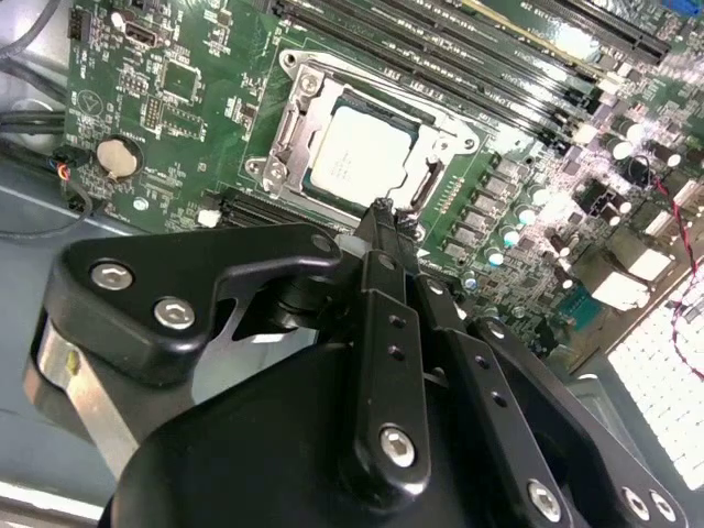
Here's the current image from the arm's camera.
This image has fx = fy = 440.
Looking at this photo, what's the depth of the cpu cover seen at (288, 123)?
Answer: around 8.1 in
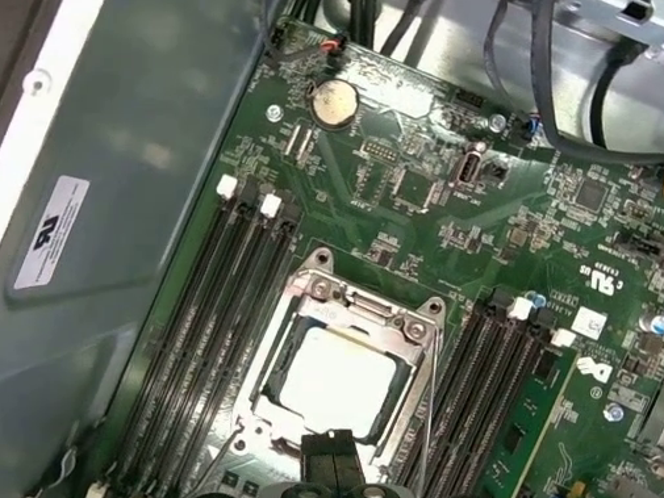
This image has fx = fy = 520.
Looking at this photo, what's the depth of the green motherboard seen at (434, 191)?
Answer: around 9.4 in
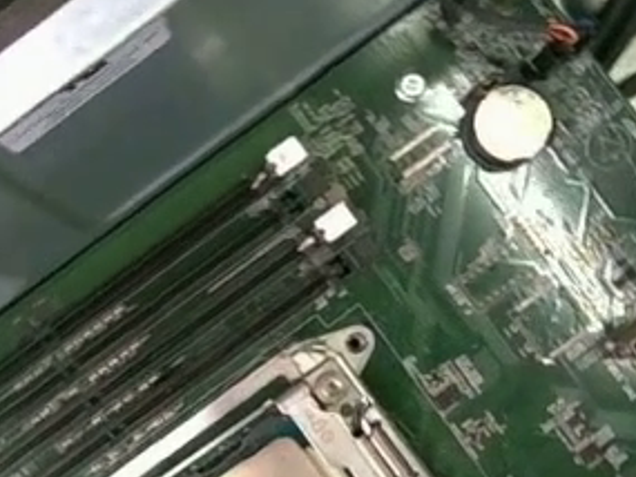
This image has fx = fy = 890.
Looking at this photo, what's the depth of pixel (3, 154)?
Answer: around 5.1 in
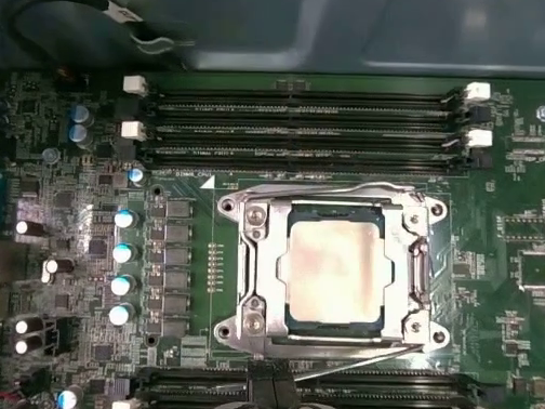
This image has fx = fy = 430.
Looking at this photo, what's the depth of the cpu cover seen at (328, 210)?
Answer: around 7.5 in
